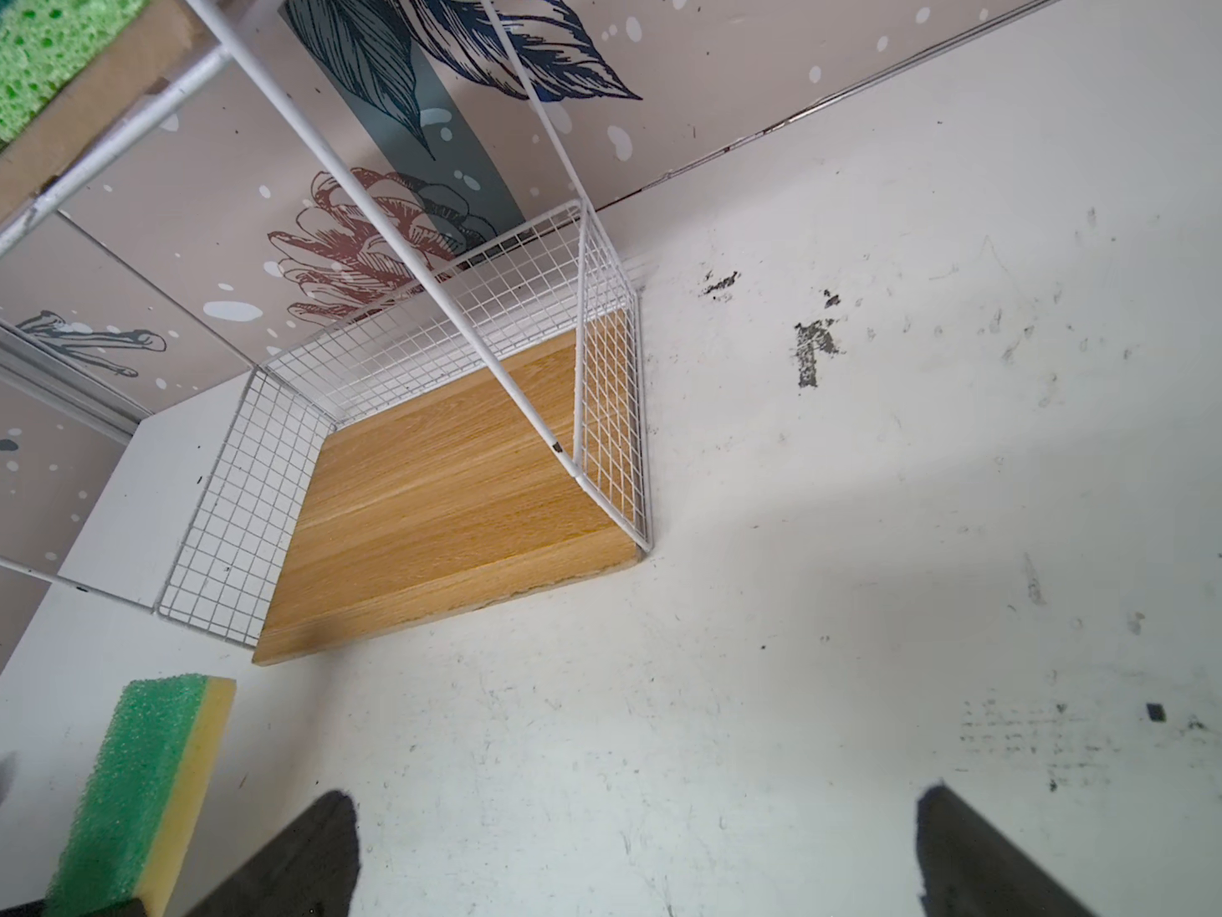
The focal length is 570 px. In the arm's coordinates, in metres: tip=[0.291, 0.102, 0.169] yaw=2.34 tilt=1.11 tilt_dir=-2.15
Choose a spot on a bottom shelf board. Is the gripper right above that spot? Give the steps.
Bottom shelf board: at (446, 520)
Going straight down, the gripper lands at: (797, 863)
Offset right in the picture ≈ -0.194 m
Offset up in the picture ≈ 0.182 m
Picture right, in the arm's axes = (cos(yaw), sin(yaw)) = (cos(2.34), sin(2.34)) = (-0.696, 0.718)
Picture up, in the arm's axes = (-sin(yaw), cos(yaw)) = (-0.718, -0.696)
Move = offset right · picture right + offset up · picture up = -0.194 · (-0.696, 0.718) + 0.182 · (-0.718, -0.696) = (0.004, -0.266) m
New position = tip + move = (0.291, 0.102) + (0.004, -0.266) = (0.295, -0.164) m
Distance to move = √(0.004² + (-0.266)²) = 0.266 m
Lined up (within 0.02 m)? 0.266 ≥ 0.02, so no
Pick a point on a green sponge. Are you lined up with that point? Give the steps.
Green sponge: at (133, 824)
Going straight down, the gripper lands at: (797, 863)
Offset right in the picture ≈ -0.274 m
Offset up in the picture ≈ 0.016 m
Picture right, in the arm's axes = (cos(yaw), sin(yaw)) = (cos(2.34), sin(2.34)) = (-0.696, 0.718)
Picture up, in the arm's axes = (-sin(yaw), cos(yaw)) = (-0.718, -0.696)
Move = offset right · picture right + offset up · picture up = -0.274 · (-0.696, 0.718) + 0.016 · (-0.718, -0.696) = (0.179, -0.208) m
New position = tip + move = (0.291, 0.102) + (0.179, -0.208) = (0.470, -0.106) m
Distance to move = √(0.179² + (-0.208)²) = 0.274 m
Lined up (within 0.02 m)? 0.274 ≥ 0.02, so no
